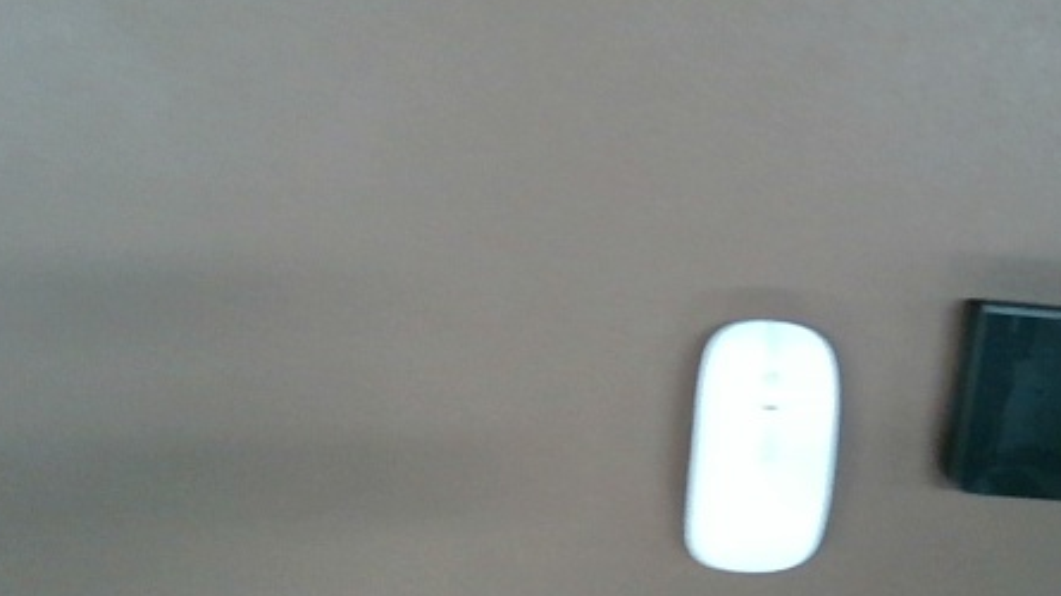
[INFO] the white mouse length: 11.0 cm
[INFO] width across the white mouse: 6.1 cm
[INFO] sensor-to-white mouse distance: 38.2 cm
